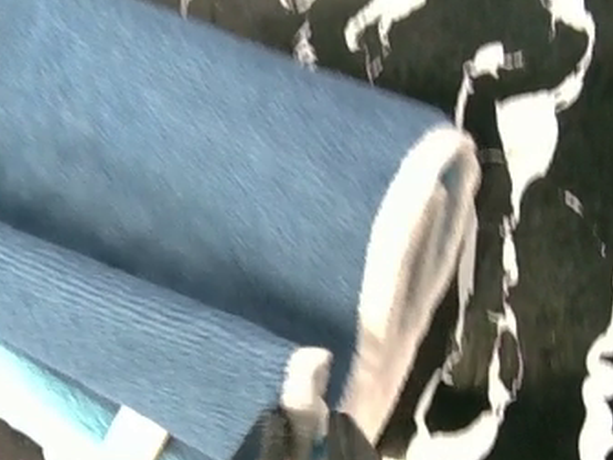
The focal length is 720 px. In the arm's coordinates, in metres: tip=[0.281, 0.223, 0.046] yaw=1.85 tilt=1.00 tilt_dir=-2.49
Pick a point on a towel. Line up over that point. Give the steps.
Towel: at (215, 230)
Going straight down, the gripper lands at: (304, 431)
Offset right in the picture ≈ -0.029 m
Offset up in the picture ≈ 0.046 m
Picture right, in the arm's axes = (cos(yaw), sin(yaw)) = (cos(1.85), sin(1.85)) = (-0.276, 0.961)
Picture up, in the arm's axes = (-sin(yaw), cos(yaw)) = (-0.961, -0.276)
Move = offset right * picture right + offset up * picture up = -0.029 * (-0.276, 0.961) + 0.046 * (-0.961, -0.276) = (-0.036, -0.041) m
Target = tip + move = (0.281, 0.223) + (-0.036, -0.041) = (0.245, 0.182) m
Length of the move = sqrt((-0.036)^2 + (-0.041)^2) = 0.055 m
Lined up before the move (within 0.02 m)? 0.055 >= 0.02, so no
